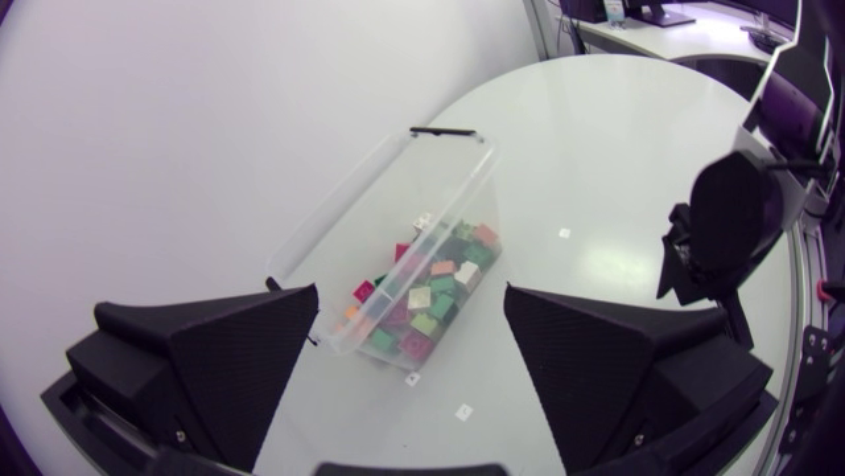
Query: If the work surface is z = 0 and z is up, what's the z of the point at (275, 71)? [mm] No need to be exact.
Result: 340
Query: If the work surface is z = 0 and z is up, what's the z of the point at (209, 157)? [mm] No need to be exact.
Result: 293
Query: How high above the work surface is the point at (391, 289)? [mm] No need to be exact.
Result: 173
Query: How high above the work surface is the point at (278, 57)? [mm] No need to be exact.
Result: 360
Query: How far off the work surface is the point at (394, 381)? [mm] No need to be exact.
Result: 0
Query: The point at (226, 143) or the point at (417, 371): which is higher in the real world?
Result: point at (226, 143)
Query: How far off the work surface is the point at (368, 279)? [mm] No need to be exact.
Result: 42
